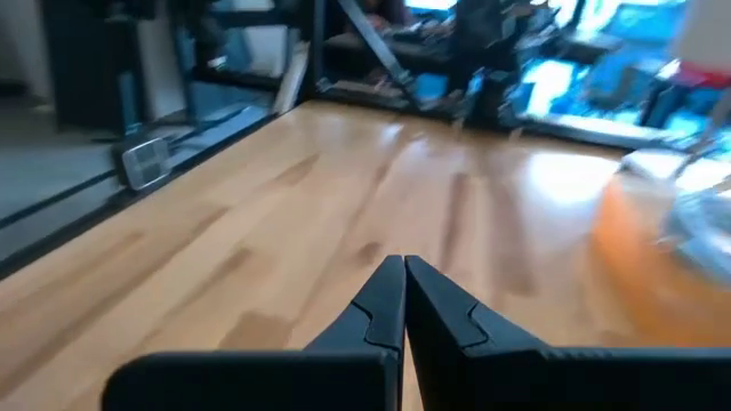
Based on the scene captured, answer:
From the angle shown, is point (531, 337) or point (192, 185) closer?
point (531, 337)

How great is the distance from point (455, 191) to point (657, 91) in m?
2.507

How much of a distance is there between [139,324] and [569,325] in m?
0.312

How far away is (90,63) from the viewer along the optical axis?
233.3 cm

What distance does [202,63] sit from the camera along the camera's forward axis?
2.628ft

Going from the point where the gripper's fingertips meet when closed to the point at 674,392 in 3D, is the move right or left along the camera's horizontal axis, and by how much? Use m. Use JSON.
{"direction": "right", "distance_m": 0.019}

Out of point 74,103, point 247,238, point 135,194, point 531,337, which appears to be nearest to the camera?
point 531,337

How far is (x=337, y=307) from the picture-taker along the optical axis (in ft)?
0.907

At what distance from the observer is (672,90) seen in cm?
218.9

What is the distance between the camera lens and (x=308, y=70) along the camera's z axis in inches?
28.98

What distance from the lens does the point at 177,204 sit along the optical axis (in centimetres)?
36.7

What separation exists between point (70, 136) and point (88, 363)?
286.5cm

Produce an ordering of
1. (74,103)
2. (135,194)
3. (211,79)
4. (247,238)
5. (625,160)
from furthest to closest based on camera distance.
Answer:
(74,103) → (211,79) → (625,160) → (135,194) → (247,238)

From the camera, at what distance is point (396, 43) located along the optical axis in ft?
3.557

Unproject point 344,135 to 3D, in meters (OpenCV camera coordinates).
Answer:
(-0.044, -0.109, 0.573)

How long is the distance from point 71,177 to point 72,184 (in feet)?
0.256

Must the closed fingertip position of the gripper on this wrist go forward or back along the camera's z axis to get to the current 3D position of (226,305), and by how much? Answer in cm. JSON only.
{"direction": "forward", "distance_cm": 15.9}

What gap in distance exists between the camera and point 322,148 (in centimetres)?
52.2

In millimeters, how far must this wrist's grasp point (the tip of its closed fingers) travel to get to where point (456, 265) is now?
235

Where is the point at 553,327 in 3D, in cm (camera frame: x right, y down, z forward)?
(13.8, 9.3, 28.2)

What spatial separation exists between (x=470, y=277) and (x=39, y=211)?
6.911ft

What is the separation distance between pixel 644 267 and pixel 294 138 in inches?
17.40

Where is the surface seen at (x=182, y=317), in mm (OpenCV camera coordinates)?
(-132, 78, 255)

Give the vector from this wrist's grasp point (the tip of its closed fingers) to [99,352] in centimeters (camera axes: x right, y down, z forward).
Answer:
(-18.0, 7.3, 11.9)

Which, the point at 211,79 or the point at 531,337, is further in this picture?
the point at 211,79

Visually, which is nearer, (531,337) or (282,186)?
(531,337)

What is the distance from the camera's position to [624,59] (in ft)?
8.752
